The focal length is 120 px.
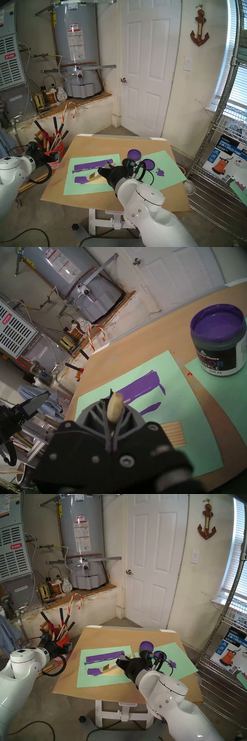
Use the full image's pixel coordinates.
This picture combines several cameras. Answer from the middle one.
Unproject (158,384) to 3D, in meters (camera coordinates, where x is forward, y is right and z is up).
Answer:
(0.226, 0.065, -0.026)

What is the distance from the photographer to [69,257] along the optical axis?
3.404 feet

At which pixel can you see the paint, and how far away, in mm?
[217, 343], 127 mm

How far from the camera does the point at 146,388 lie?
23.7 cm

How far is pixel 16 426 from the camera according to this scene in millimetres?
219

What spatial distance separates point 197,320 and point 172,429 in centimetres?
15.8

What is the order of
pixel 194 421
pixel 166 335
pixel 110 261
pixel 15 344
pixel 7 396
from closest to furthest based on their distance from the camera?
pixel 194 421 < pixel 166 335 < pixel 15 344 < pixel 7 396 < pixel 110 261

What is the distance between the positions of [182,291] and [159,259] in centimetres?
38.3

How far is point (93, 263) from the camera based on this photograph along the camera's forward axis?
3.979 ft

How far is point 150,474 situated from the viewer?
4.6cm

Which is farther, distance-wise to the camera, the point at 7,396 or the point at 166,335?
the point at 7,396

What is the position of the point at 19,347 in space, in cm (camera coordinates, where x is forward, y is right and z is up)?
(97.5, -98.4, 21.8)

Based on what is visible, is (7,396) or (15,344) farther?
(7,396)

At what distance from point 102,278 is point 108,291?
0.559 ft

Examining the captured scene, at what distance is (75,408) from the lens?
33.5 cm

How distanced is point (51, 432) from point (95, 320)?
4.608 feet

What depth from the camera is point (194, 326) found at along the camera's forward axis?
16.7 centimetres

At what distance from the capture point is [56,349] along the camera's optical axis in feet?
4.296
